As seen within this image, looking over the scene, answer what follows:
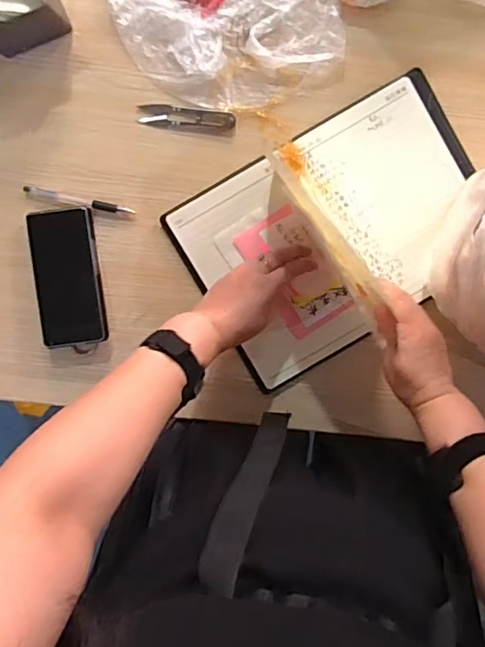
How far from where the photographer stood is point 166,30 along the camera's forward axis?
60.1 cm

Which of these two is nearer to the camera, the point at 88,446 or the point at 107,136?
the point at 88,446

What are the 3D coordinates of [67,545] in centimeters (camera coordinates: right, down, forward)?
(-11.6, 14.9, 39.4)

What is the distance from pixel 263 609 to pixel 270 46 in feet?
1.859

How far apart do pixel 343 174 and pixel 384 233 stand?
0.290 feet

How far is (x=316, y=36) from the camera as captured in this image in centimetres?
57.7

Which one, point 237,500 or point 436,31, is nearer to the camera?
point 237,500

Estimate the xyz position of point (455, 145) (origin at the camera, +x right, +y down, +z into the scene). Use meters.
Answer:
(0.262, -0.218, 0.584)

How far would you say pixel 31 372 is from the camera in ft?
2.261

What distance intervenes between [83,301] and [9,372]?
13.8 cm

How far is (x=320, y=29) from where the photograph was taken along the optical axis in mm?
575

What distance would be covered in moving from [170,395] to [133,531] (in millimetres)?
123

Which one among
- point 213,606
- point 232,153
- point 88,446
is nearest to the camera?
point 213,606

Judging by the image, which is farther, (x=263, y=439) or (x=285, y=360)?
(x=285, y=360)

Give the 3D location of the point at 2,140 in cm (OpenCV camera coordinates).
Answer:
(-27.9, -22.0, 63.1)

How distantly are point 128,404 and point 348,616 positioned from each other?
0.746ft

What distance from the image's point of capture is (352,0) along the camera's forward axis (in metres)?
0.562

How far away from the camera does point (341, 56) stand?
0.577 m

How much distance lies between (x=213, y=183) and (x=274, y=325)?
18.9 cm

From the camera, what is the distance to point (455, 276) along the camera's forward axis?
50.5 centimetres

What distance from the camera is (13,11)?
1.774 feet

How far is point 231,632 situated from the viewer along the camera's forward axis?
0.343 meters

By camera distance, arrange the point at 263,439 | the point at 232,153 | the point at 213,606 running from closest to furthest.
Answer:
the point at 213,606 < the point at 263,439 < the point at 232,153
